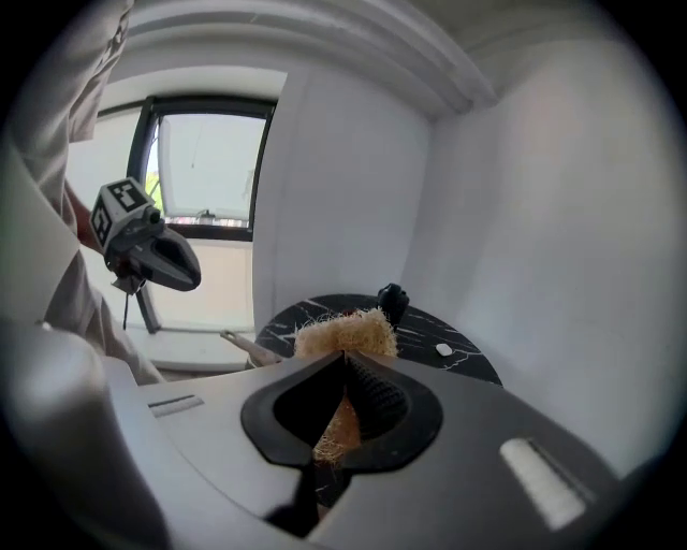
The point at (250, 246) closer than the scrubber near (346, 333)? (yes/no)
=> no
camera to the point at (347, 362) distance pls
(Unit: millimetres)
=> 100 millimetres
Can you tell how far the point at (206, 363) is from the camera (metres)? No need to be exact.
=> 0.93 metres
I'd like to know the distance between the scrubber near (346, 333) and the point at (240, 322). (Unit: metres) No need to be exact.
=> 1.45 metres
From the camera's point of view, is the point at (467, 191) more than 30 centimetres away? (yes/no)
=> yes
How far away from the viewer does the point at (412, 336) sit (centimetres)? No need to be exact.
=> 52 centimetres
